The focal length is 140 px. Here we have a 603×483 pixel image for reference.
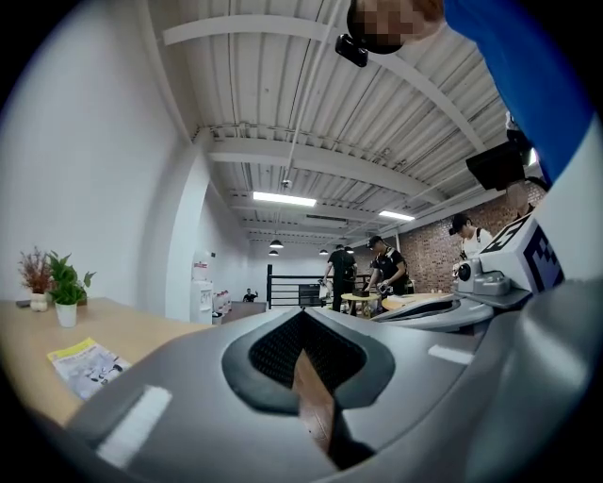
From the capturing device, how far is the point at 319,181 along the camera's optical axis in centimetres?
290.9

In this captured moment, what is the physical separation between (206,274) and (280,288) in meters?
2.609

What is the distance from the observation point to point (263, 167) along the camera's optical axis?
98.36 inches

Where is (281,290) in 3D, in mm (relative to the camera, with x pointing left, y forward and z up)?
(577, 4204, -1570)

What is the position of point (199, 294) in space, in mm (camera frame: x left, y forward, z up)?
(1424, 1686, -788)

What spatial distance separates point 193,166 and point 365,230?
16.649 ft

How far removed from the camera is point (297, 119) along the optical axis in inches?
61.37

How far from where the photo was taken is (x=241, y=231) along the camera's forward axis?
4.809 m

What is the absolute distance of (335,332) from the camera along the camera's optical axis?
6.9 centimetres

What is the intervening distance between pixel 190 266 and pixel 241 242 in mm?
3254

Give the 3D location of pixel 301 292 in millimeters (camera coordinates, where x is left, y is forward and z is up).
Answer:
(-32, 4251, -1675)

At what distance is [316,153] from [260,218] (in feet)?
10.566

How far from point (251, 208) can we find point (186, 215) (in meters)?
2.273

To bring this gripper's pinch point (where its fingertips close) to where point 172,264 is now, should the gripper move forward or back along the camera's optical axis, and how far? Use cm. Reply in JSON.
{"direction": "forward", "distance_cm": 106.4}

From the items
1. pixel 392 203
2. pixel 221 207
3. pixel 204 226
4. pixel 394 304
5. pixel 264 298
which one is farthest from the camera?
pixel 264 298

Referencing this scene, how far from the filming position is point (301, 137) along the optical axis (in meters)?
1.853

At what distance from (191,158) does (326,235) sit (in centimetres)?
419.6

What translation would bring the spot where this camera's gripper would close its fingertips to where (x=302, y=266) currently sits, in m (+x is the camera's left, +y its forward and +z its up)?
(-0.090, 4.599, -0.866)

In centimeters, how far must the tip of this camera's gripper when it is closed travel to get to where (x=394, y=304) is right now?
148.4

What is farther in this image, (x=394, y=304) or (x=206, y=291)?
(x=206, y=291)

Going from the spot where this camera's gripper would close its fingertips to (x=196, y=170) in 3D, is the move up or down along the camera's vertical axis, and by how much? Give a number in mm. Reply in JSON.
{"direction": "up", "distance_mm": 925}

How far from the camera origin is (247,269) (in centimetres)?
455.7

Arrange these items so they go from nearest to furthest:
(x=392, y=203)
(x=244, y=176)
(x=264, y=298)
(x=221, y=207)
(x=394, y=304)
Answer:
1. (x=394, y=304)
2. (x=244, y=176)
3. (x=221, y=207)
4. (x=392, y=203)
5. (x=264, y=298)

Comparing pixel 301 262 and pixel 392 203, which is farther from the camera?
pixel 301 262

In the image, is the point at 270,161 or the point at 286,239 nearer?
the point at 270,161

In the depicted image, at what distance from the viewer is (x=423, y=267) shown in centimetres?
350.2

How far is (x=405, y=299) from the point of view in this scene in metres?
1.182
